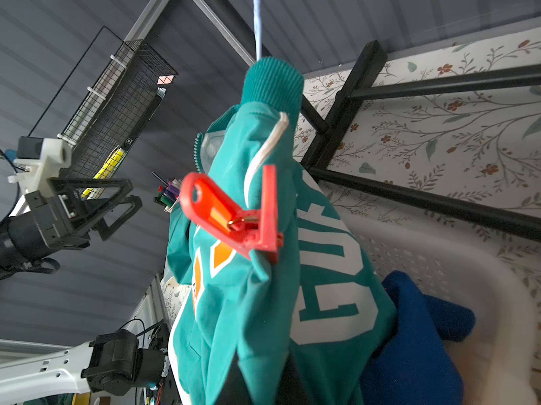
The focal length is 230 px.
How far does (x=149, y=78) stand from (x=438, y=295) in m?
0.691

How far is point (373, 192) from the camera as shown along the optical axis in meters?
0.313

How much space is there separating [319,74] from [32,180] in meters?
0.606

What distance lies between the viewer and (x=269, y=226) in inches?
2.88

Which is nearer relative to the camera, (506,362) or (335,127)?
(506,362)

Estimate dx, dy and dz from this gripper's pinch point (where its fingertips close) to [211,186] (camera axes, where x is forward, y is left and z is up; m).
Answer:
(-0.023, 0.018, 0.054)

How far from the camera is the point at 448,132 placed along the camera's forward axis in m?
0.305

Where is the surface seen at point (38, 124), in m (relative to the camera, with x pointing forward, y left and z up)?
(0.508, 0.533, 0.167)

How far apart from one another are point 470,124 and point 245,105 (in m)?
0.326

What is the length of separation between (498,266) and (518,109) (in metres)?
0.229

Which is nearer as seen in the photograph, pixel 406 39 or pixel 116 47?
pixel 406 39

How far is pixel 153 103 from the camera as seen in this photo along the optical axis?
1.589 feet

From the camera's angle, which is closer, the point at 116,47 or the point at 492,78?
the point at 492,78

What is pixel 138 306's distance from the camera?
2.396 feet

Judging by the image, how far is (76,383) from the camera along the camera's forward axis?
37.7 centimetres

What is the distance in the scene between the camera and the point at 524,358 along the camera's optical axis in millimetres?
123

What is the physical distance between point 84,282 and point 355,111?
2.667ft

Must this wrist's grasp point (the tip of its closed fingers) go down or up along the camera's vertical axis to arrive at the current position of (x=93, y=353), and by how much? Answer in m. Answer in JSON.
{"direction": "down", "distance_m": 0.207}

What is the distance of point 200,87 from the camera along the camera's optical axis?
0.668 metres

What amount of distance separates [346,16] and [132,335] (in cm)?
74.8

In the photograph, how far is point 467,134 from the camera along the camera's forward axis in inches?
11.37

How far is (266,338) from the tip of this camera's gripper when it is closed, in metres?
0.033

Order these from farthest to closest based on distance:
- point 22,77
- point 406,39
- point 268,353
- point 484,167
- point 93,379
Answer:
point 22,77 > point 406,39 > point 93,379 > point 484,167 > point 268,353

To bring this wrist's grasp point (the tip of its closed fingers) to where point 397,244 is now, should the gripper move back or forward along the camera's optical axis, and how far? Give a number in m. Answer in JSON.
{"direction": "forward", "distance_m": 0.099}

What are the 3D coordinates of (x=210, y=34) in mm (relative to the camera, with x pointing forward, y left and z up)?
(645, 175, 453)

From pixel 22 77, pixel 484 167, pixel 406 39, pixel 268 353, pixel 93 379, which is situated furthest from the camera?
pixel 22 77

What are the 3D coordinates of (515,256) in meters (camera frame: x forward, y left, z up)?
(0.217, -0.228, -0.047)
